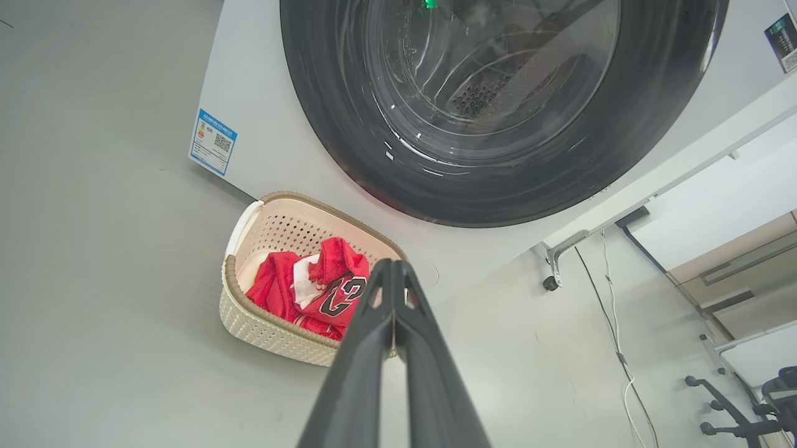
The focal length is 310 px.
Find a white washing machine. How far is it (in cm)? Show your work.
Pixel: (461, 116)
Edge pixels: (190, 151), (678, 151)
Size in the image = 678 - 190 = 488 px
Real size: about 73.4 cm
Depth = focal length * real size / size in the image = 310 * 73.4 / 488 = 46.6 cm
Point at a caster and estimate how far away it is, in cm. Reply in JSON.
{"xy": [549, 282], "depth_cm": 120.5}
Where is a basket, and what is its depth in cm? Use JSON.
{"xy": [286, 223], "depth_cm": 50.4}
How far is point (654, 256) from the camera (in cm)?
318.1
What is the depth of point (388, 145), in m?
0.419
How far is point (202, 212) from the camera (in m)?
0.518
